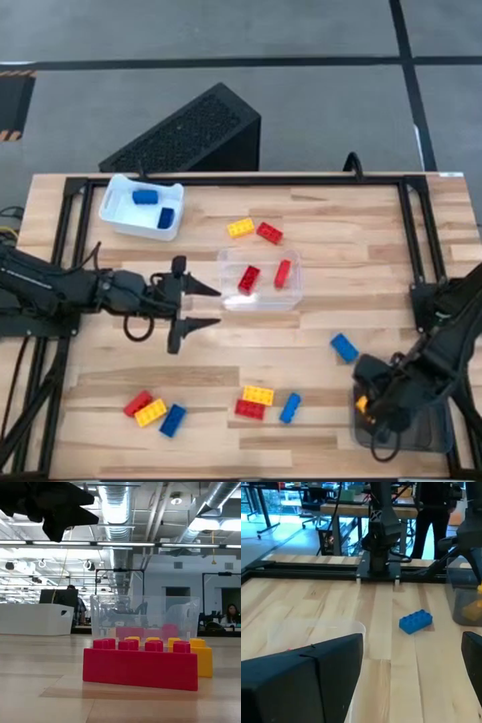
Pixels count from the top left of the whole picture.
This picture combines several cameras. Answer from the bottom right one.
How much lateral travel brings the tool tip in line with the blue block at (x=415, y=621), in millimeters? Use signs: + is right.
35
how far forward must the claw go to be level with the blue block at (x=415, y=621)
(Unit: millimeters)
304
